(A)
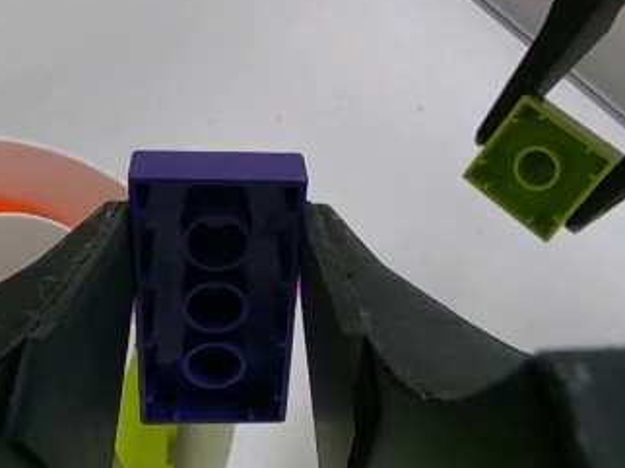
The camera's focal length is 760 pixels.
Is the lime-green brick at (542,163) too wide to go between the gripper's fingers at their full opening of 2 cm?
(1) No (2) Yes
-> 2
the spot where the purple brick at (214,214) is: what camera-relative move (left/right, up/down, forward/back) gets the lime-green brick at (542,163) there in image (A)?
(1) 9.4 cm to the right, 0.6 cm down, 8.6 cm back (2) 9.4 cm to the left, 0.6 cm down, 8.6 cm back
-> 2
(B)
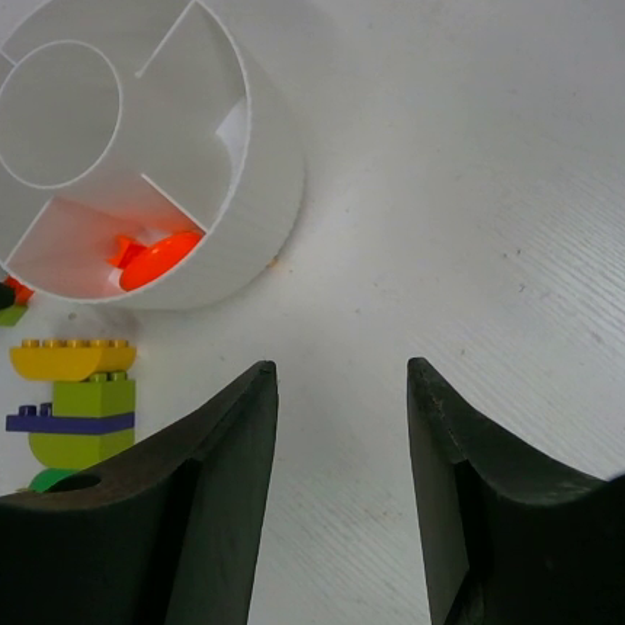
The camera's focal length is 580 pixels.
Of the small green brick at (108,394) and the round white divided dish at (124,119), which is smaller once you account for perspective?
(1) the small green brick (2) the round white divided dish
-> 1
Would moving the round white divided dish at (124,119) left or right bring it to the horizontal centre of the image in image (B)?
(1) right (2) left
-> 1
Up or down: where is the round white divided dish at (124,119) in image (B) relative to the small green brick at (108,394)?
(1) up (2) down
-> 1
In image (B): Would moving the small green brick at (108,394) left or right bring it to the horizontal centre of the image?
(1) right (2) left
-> 1
